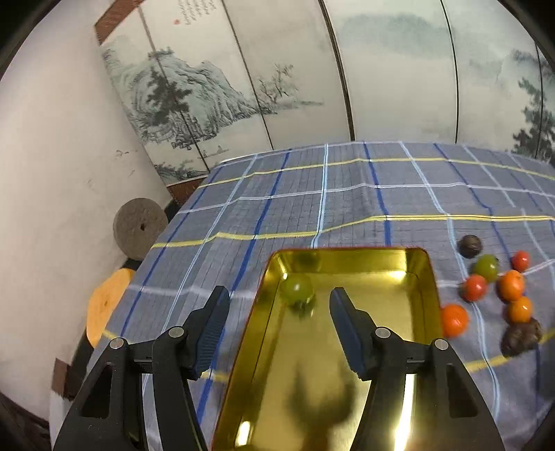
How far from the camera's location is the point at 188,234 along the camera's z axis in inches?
16.02

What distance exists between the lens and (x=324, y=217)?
0.336 m

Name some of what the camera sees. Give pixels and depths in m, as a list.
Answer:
- grey stone disc (139, 228): 1.314 m
- painted folding screen (312, 69): 0.670 m
- blue checked cloth (312, 201): 0.374 m
- gold tray (424, 277): 0.189 m

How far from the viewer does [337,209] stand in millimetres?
341

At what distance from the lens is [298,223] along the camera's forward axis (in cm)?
34.1

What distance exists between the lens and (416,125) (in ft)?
2.166

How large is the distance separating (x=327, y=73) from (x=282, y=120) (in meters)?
0.362

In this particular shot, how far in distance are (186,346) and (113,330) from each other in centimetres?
35.6

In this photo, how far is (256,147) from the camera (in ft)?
3.813

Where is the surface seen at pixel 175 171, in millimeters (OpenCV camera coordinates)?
(-782, -484, 1441)

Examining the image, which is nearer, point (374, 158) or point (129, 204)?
point (374, 158)

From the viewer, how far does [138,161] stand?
4.404ft

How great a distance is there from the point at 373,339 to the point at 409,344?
0.017 metres

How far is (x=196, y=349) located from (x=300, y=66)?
976 mm

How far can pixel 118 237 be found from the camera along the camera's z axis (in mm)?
1165

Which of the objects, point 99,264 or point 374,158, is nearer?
point 374,158

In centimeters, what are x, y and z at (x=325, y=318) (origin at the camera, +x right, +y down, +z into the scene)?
(5.2, 9.2, 21.8)

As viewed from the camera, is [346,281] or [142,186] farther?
[142,186]
